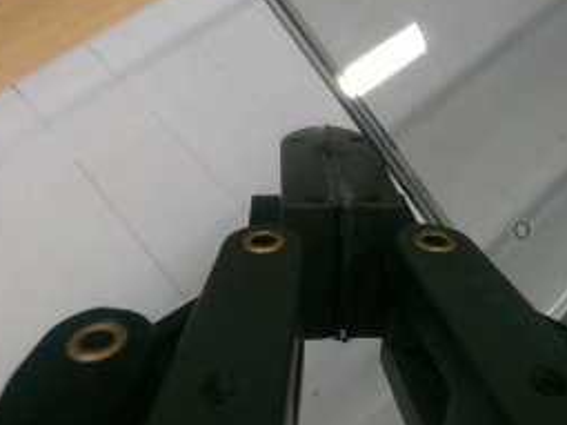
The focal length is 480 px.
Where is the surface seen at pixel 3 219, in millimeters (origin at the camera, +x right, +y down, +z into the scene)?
(-88, 2, 154)

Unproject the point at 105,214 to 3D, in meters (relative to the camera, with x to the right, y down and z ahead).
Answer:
(-0.055, 0.001, 0.152)

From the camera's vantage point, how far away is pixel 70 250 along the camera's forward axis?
0.481 feet

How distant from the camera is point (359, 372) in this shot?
0.404ft

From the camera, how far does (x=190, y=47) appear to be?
0.184 meters

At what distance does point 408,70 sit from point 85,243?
0.122m

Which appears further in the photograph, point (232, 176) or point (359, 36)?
point (359, 36)

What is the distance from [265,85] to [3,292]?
106 mm

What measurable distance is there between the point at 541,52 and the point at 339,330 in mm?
137

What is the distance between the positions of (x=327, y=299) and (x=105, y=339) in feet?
0.141

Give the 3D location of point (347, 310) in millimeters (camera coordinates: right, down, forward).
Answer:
(12, 19, 93)

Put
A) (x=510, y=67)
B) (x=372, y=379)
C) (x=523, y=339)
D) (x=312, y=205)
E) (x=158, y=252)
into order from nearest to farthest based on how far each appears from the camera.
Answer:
(x=523, y=339), (x=312, y=205), (x=372, y=379), (x=158, y=252), (x=510, y=67)

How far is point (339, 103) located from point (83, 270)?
0.320ft

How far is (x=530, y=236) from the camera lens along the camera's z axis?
136mm

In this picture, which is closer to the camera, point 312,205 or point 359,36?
point 312,205

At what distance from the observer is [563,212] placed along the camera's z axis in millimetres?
139

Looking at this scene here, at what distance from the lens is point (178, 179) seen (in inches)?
6.14

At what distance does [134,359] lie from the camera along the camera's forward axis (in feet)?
0.196

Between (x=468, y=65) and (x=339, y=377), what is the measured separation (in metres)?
0.117

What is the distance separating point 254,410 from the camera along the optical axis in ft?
0.162

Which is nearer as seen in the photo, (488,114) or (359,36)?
(488,114)

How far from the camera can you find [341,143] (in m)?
0.124

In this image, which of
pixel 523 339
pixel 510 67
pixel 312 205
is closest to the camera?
pixel 523 339
